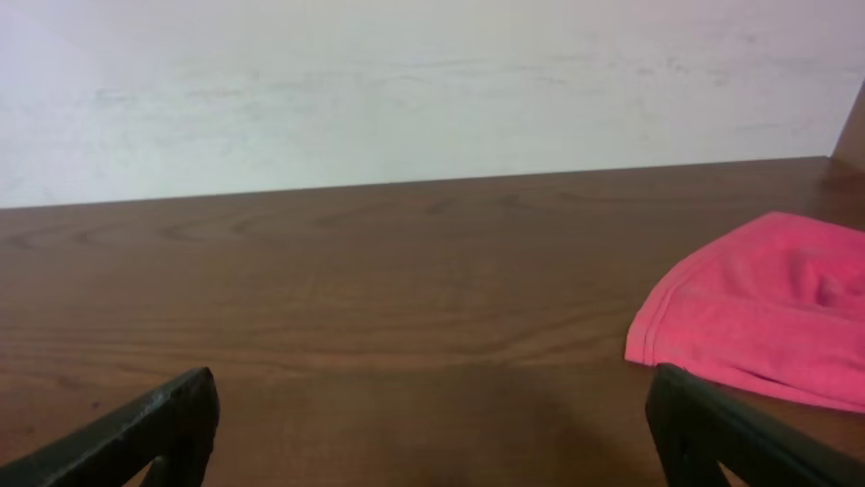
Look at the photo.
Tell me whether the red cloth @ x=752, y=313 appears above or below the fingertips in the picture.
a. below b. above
b.
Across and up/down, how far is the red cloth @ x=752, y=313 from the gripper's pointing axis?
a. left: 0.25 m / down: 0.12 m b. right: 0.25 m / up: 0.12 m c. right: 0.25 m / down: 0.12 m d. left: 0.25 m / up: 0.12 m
c.
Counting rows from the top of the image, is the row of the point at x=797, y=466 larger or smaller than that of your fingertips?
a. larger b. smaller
a.
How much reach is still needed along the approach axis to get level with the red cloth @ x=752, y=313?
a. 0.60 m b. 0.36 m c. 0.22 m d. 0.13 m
c.
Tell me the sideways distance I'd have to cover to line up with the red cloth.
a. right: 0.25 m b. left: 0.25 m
a.
